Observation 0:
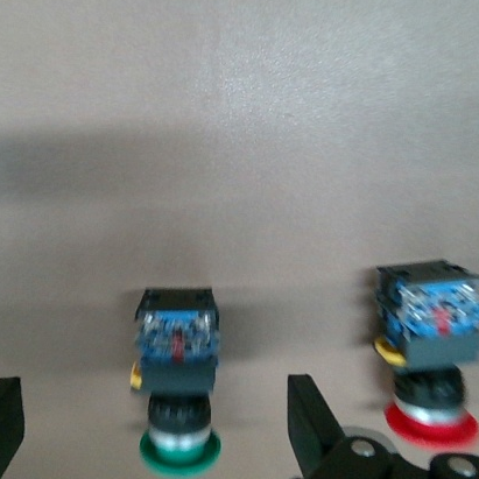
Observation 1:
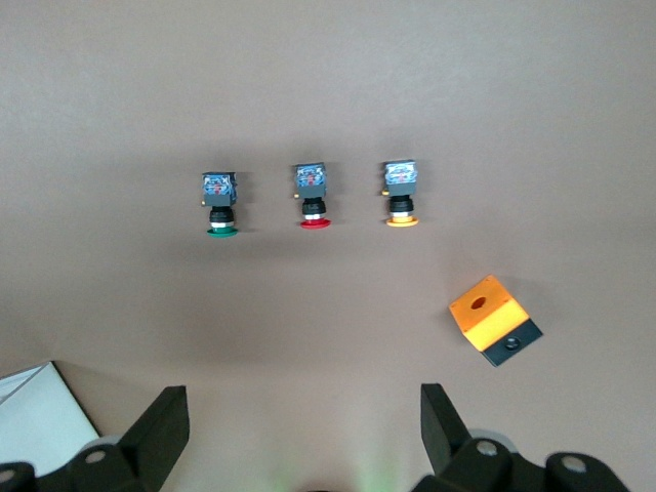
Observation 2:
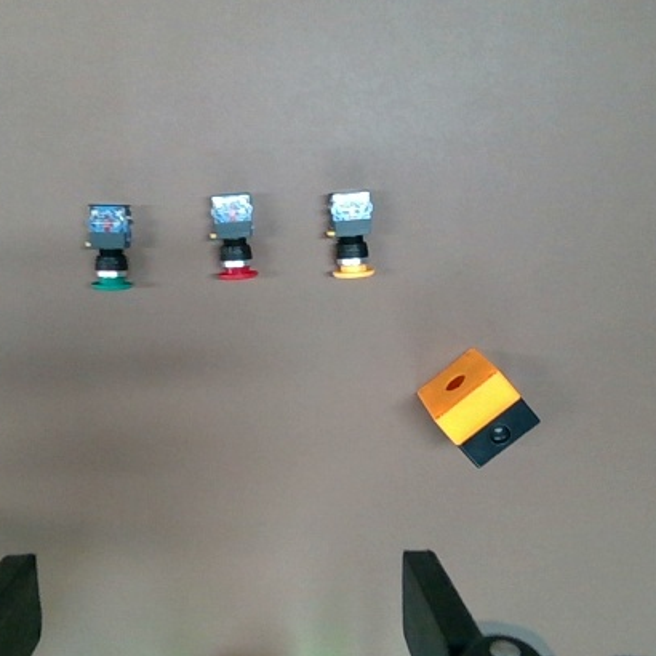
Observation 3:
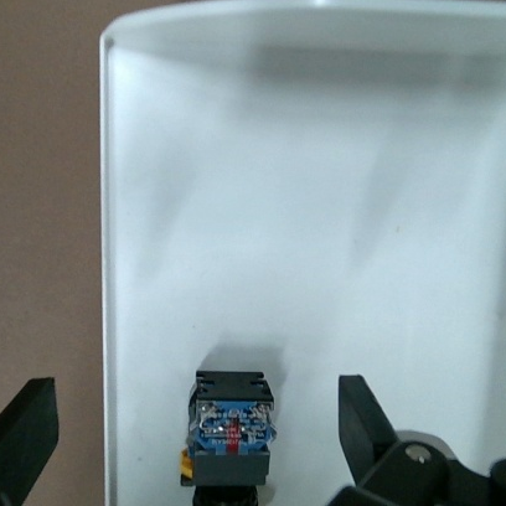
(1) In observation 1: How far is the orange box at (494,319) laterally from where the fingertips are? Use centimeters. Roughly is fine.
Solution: 21 centimetres to the right
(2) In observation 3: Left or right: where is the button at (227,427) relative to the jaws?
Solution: Right
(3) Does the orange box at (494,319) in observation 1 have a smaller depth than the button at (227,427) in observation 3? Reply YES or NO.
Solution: NO
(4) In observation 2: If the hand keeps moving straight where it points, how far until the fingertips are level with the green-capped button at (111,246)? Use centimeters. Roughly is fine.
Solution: Around 40 centimetres
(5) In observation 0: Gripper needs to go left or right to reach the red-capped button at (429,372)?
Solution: Right
